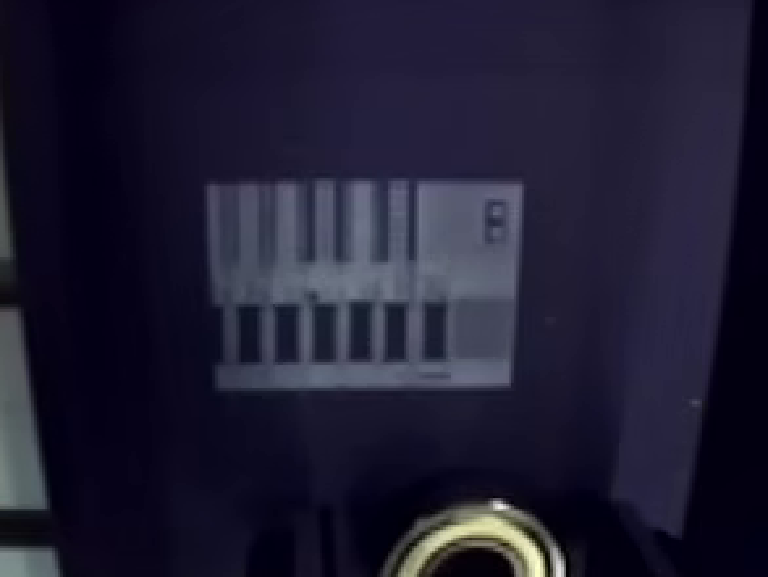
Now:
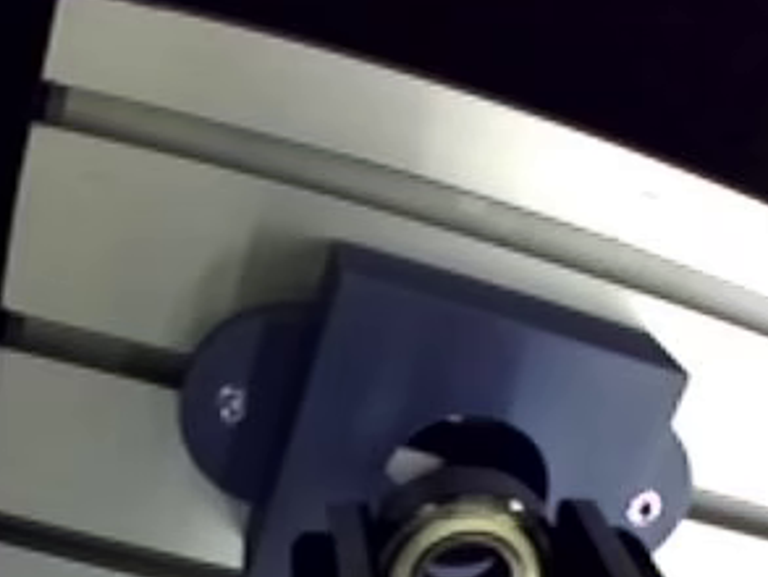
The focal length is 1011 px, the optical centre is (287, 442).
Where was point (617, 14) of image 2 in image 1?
out of view
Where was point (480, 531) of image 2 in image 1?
moved
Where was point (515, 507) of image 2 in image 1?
moved
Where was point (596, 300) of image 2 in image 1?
out of view
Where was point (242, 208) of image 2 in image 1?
out of view
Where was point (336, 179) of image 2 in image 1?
out of view
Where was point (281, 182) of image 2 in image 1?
out of view
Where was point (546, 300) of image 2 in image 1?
out of view
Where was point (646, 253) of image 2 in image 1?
out of view
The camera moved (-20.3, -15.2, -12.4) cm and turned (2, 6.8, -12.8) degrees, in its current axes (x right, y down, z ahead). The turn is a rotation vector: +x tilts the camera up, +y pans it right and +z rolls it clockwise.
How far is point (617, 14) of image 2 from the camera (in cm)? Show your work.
Same point in image 1: out of view, so can't triangulate
Depth ≈ 18.6 cm
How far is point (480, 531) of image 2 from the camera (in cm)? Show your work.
Same point in image 1: it moved, so can't triangulate
Depth ≈ 17.0 cm
